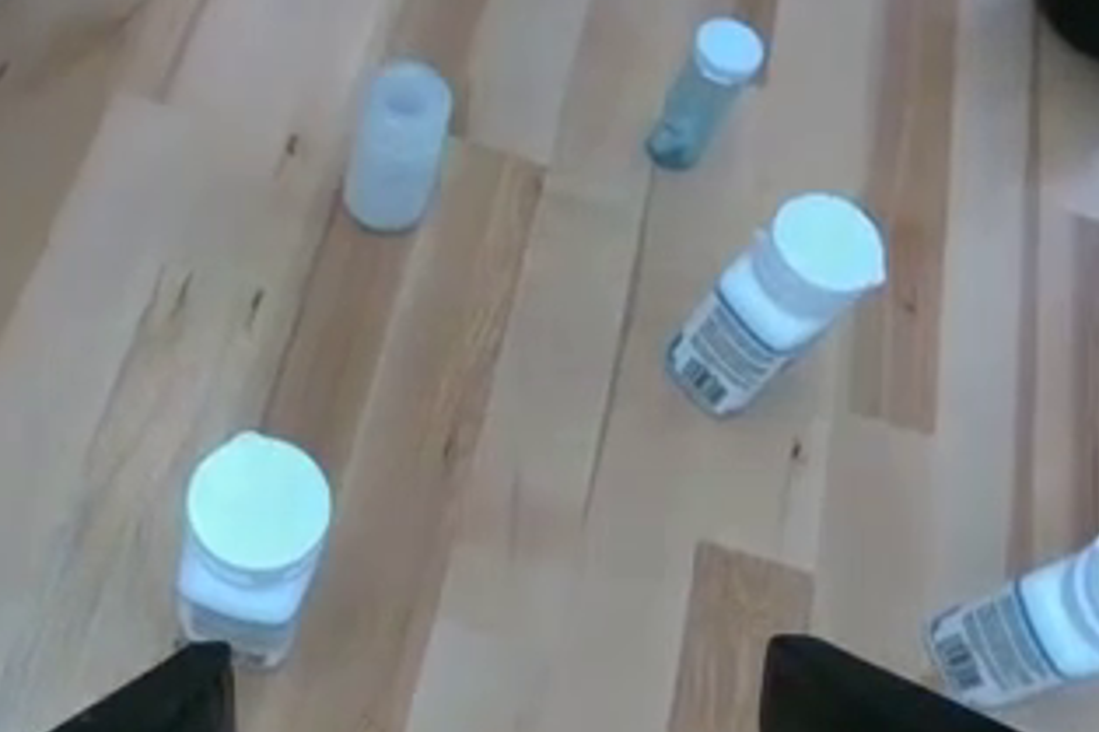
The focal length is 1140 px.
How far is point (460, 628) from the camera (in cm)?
39.0
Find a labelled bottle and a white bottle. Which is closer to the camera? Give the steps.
Labelled bottle: pixel (257, 502), depth ≈ 30.4 cm
White bottle: pixel (810, 267), depth ≈ 36.8 cm
Comparison: 30.4 < 36.8
Closer to the camera: labelled bottle
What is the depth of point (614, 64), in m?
0.501
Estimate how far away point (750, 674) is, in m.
0.400
